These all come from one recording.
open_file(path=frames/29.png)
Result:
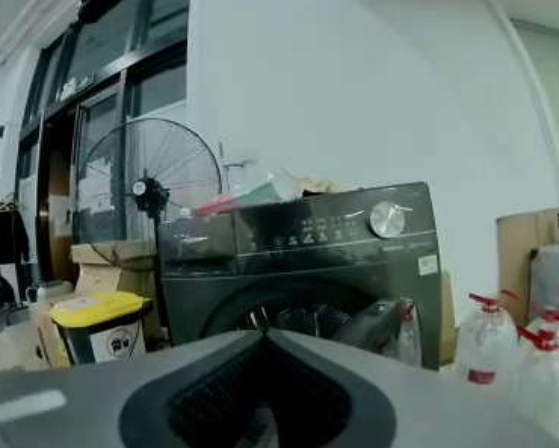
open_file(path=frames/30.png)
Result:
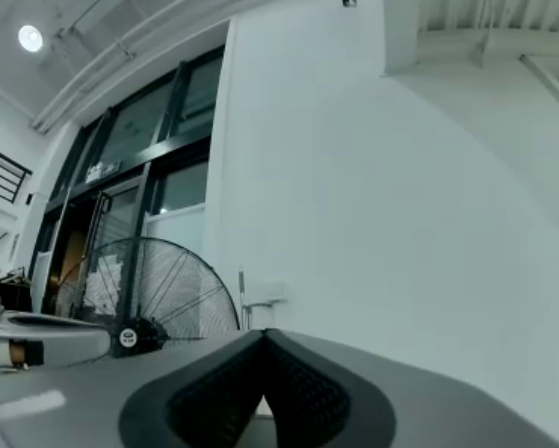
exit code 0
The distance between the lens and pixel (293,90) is 136.7 centimeters.
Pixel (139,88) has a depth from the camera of 300.7 centimeters.
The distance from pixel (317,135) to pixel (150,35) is 338.7 centimeters.
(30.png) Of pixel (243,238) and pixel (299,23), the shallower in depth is pixel (243,238).
